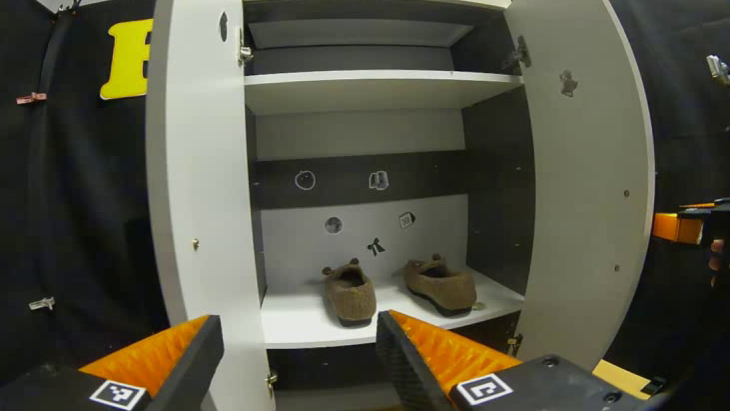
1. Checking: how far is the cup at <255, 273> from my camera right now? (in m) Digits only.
No cup visible.
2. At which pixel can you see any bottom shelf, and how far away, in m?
<307, 325>, 0.525 meters
